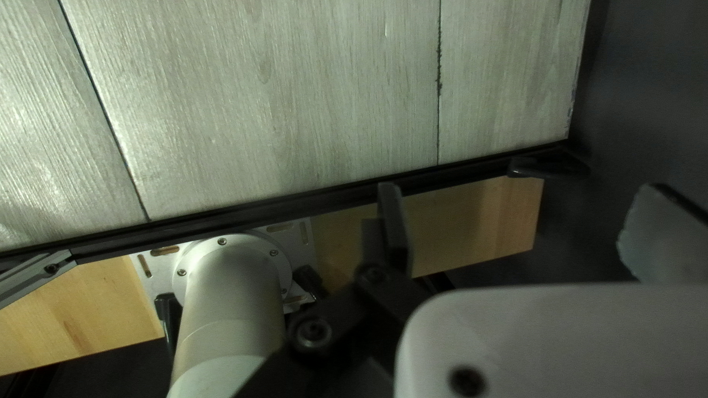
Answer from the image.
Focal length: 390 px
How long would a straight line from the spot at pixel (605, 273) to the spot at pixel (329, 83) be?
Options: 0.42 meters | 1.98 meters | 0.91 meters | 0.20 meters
0.42 meters

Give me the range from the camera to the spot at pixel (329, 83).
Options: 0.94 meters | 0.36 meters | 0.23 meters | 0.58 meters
0.36 meters

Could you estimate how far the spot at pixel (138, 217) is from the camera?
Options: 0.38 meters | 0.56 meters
0.38 meters

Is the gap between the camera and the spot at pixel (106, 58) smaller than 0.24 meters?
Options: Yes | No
No

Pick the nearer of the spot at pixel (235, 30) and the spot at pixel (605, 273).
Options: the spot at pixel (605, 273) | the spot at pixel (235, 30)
the spot at pixel (235, 30)

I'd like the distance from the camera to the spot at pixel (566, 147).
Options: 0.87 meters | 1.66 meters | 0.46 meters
0.46 meters

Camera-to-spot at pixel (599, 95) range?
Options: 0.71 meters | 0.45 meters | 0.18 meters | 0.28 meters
0.45 meters

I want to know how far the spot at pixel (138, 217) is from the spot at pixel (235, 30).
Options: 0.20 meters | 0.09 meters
0.20 meters

